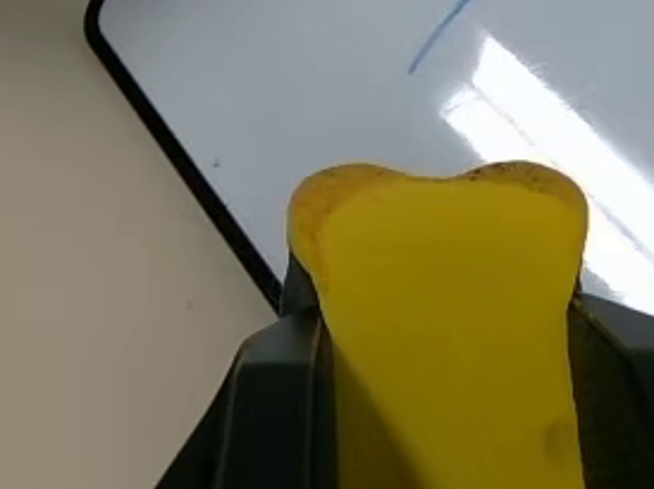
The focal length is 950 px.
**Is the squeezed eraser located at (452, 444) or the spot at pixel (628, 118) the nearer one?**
squeezed eraser located at (452, 444)

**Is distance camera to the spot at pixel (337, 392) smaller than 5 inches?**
Yes.

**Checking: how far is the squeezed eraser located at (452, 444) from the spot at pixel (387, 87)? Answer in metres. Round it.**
0.13

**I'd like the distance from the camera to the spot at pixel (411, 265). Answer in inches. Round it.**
4

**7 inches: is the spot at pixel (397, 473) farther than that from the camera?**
No.

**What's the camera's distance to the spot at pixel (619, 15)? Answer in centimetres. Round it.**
19

